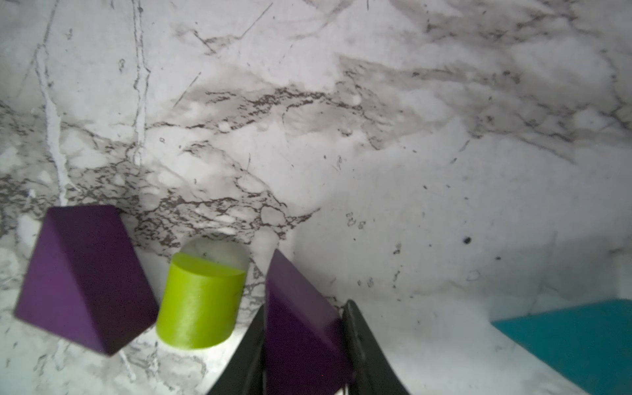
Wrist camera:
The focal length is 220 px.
<question>Approaching the lime-green stub to sweep it apart from the purple triangle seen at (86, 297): come at it from the right or left, in camera terms?</question>
<answer>left</answer>
<question>Suppose someone pokes the purple triangle so it slides right in the picture; does it go away from the centre or toward the centre of the frame?</question>
<answer>toward the centre</answer>
<question>Should a rope on the lime-green stub be pulled rightwards to centre it in the frame?</question>
<answer>yes</answer>
